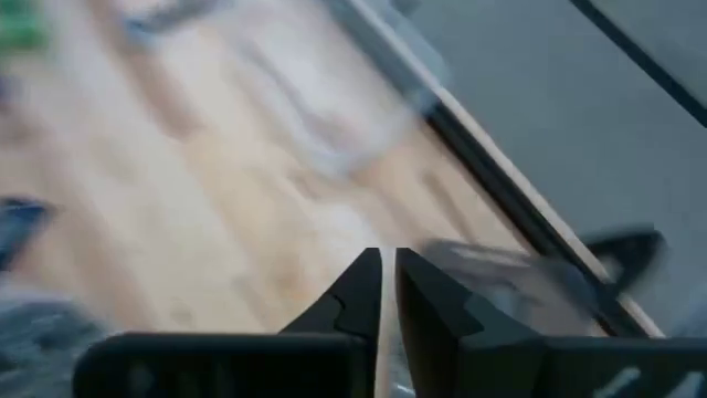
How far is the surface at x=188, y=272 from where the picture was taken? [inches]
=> Approximately 13.0 inches.
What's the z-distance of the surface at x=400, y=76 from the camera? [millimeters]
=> The camera is 381 millimeters from the surface at x=400, y=76.
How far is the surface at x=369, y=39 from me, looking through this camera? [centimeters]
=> Its depth is about 38.9 centimeters.
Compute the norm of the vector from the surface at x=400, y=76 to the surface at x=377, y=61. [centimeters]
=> Roughly 3.6 centimeters.
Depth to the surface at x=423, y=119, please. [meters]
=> Maybe 0.389 meters.
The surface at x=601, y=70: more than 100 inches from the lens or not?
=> no
